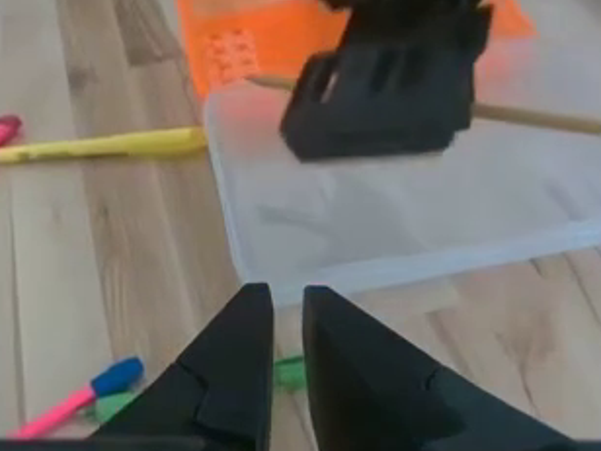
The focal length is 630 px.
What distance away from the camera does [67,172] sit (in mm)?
373

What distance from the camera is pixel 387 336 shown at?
0.283 feet

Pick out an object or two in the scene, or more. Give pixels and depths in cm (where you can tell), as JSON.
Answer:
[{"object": "pencil", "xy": [568, 122]}, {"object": "tray", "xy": [440, 215], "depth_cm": 35.8}]

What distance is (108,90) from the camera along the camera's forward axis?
0.417m

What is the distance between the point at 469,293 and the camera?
0.334 metres

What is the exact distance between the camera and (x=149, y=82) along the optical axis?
42.1 centimetres

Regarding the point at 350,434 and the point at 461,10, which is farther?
the point at 461,10

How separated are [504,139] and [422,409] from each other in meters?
0.348

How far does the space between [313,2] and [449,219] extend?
0.210 metres

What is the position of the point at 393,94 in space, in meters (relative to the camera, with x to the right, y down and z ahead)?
(0.028, -0.040, 0.199)

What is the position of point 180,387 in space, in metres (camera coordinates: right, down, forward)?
(-0.013, 0.017, 0.068)

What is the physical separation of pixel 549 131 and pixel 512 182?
4.9cm

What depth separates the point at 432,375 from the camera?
0.075 metres

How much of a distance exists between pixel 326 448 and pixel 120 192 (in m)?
0.299

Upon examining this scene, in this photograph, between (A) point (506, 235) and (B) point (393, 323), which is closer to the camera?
(B) point (393, 323)

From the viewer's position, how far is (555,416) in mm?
298

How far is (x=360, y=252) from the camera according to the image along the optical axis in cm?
34.2

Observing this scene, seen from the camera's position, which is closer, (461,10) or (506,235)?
(461,10)
